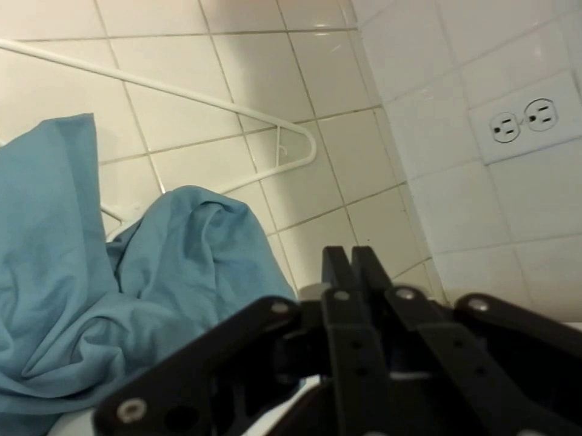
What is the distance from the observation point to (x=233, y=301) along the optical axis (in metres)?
0.415

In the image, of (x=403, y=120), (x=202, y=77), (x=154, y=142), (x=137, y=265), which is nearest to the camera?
(x=137, y=265)

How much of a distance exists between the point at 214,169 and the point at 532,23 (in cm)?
36.5

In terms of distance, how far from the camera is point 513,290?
22.89 inches

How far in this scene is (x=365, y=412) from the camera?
76 mm

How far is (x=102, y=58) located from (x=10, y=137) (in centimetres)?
11.0

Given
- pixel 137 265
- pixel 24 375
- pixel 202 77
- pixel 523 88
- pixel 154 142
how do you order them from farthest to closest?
pixel 523 88
pixel 202 77
pixel 154 142
pixel 137 265
pixel 24 375

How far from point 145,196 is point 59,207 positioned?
0.307 ft

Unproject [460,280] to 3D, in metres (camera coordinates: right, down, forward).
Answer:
(0.236, 0.088, 0.632)

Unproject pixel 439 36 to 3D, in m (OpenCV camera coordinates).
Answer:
(0.181, -0.222, 0.553)

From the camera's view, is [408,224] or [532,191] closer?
[532,191]

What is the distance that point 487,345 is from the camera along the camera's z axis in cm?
11.5

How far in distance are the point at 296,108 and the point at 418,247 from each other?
267 millimetres

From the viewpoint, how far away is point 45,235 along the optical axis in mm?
303

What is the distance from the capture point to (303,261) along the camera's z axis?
0.502 meters

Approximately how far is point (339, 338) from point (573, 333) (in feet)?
0.192

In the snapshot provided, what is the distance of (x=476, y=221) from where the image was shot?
0.587 meters

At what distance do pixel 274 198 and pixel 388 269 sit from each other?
19.7cm

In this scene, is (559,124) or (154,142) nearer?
(154,142)

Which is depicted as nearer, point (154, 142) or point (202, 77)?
point (154, 142)

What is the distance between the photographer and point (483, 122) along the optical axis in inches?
21.37

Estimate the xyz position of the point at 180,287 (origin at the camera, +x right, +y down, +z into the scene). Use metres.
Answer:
(-0.098, 0.062, 0.391)

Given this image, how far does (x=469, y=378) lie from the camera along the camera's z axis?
88 mm
